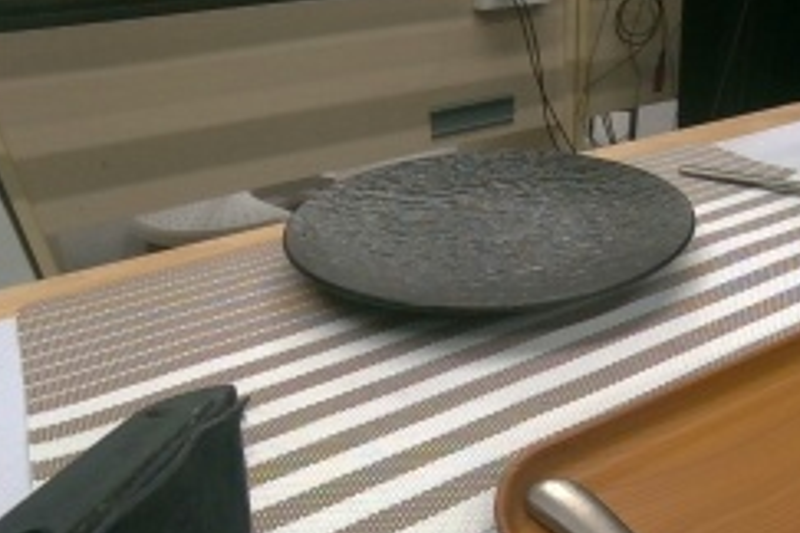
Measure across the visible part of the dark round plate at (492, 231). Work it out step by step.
Physical size ≈ 19.7 cm
Opposite edges: (284, 233), (689, 233)
Apparent size = 689 − 284 = 405 px
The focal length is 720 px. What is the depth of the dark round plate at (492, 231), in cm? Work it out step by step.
Distance from the camera = focal length × physical size ÷ apparent size = 720 × 19.7 ÷ 405 = 35.0 cm
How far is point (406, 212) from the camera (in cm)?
40.3
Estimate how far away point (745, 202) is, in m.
0.426
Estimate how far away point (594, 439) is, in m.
0.234
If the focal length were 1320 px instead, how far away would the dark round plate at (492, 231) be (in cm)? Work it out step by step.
Distance from the camera = focal length × physical size ÷ apparent size = 1320 × 19.7 ÷ 405 = 64.2 cm
